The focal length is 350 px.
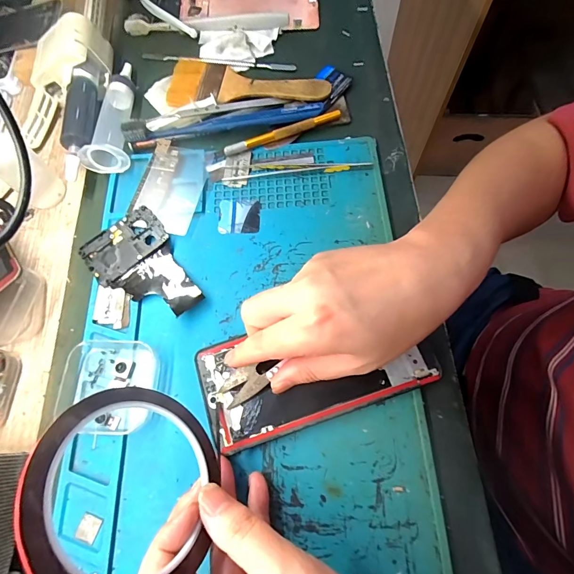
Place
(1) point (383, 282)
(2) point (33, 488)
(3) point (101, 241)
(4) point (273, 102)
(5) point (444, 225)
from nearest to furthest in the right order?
(2) point (33, 488)
(1) point (383, 282)
(5) point (444, 225)
(3) point (101, 241)
(4) point (273, 102)

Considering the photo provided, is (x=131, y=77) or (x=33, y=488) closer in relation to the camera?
(x=33, y=488)

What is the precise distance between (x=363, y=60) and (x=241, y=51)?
132mm

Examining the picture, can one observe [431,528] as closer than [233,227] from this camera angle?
Yes

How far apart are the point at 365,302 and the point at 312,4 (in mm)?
390

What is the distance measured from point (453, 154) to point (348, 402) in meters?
1.122

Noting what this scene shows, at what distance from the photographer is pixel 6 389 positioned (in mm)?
263

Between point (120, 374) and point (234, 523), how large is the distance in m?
0.134

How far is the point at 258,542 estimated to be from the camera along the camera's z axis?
0.558ft

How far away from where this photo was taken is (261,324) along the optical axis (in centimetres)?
22.7

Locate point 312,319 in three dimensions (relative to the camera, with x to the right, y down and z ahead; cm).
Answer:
(1.4, 1.8, 19.1)

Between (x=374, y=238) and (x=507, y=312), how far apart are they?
27.3 cm

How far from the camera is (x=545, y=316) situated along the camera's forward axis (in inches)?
14.70

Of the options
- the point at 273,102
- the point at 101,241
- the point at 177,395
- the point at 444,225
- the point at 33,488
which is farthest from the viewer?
the point at 273,102

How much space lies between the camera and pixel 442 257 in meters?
0.209

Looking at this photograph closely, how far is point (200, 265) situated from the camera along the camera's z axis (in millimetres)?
295

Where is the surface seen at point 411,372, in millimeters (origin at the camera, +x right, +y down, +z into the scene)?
(86, 59, 245)

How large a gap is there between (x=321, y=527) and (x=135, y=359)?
0.560ft

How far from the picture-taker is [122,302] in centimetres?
28.4

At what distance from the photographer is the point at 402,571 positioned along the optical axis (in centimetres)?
21.2

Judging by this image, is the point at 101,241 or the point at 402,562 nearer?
the point at 402,562

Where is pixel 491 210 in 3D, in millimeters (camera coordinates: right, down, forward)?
(140, -52, 242)

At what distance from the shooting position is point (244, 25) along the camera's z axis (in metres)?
0.391
